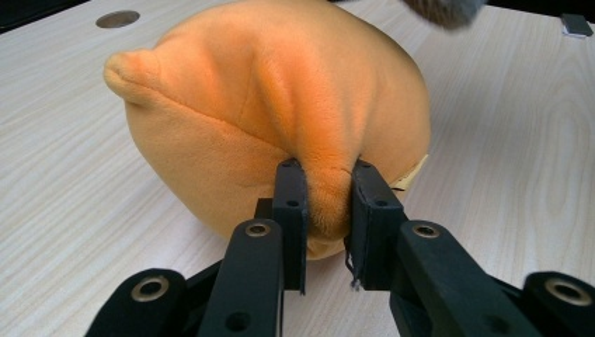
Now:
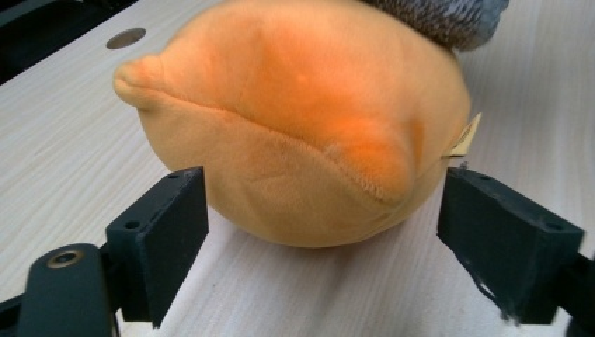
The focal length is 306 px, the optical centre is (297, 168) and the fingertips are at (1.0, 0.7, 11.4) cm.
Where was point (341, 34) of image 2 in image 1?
[327, 67]
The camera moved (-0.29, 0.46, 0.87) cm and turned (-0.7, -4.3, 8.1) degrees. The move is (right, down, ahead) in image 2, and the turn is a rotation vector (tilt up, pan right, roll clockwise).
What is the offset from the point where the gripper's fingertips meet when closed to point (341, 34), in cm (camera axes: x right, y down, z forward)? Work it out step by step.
In image 1: (327, 67)
Lens distortion: small
With the camera's turn undone = (327, 67) rotated by (0.7, 4.3, -8.1) degrees = (335, 57)
Shift in y = 57 - 34 = 23 px
Pixels from centre = 57 - 168 = -111 px
Depth = (focal length * move down - pixels from centre * move ahead) / shift = (306 * 0.46 - (-111) * 0.87) / 23 = (140.76 - (-96.57)) / 23 = 237.33 / 23 = 10.3 cm
Right of the camera = (x - centre x) * depth / focal length = (341 - 297) * 10.3 / 306 = 1.5 cm
Down from the camera = (y - centre y) * depth / focal length = (34 - 168) * 10.3 / 306 = -4.5 cm
From the fingertips = (right, down, depth) - fingertips = (1.5, -4.5, 10.3) - (1.0, 0.7, 11.4) = (0.5, -5.2, -1.1) cm
Between the fingers? no
